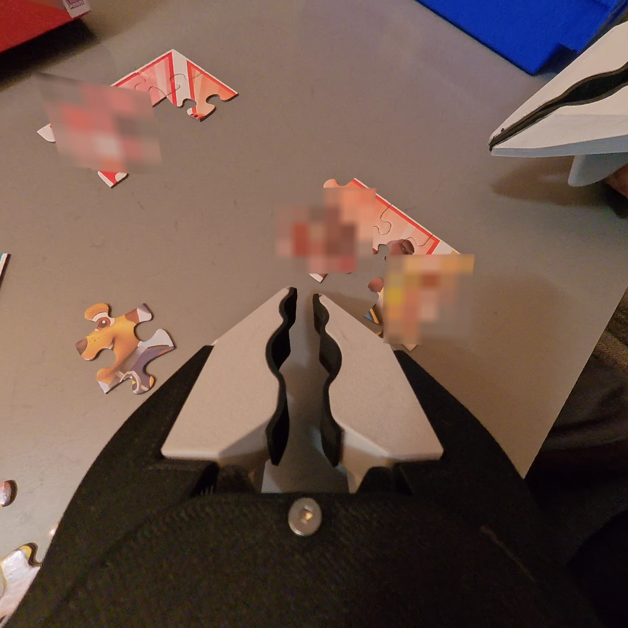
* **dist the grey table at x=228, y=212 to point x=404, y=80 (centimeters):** 19
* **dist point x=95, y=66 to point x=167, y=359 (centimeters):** 23
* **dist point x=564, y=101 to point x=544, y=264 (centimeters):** 9
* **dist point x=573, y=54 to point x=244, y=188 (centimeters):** 33
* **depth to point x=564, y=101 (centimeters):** 14
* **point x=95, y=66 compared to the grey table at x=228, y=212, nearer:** grey table at x=228, y=212
